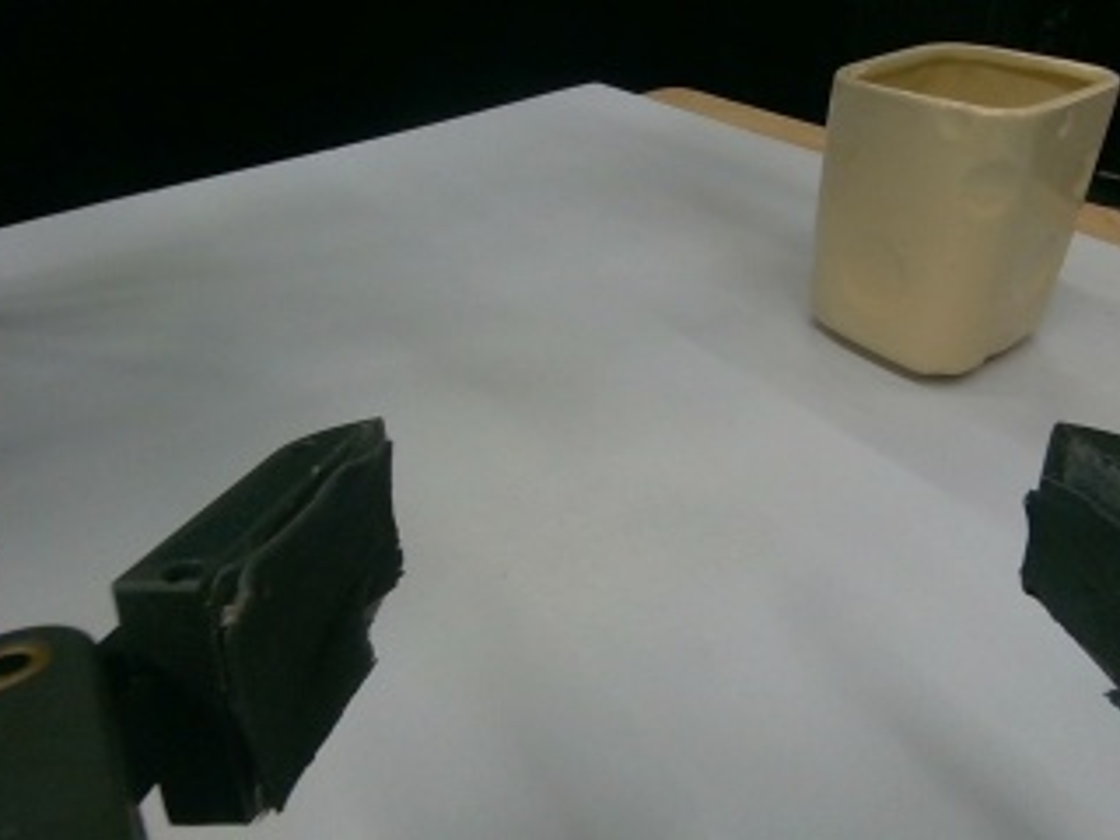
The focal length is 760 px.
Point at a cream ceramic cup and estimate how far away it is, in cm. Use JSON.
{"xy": [964, 124], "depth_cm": 24.6}
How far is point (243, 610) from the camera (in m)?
0.063
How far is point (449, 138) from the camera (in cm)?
58.4
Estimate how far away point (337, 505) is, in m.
0.078
